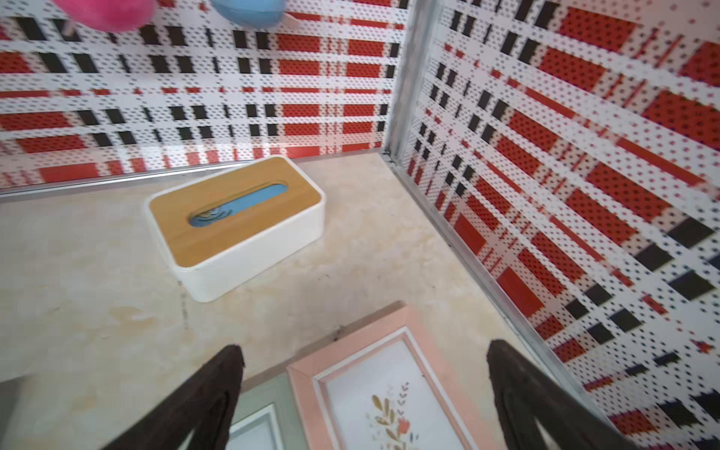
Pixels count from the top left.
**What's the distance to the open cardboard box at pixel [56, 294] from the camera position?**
I don't see an open cardboard box.

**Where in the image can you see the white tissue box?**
[237, 225]

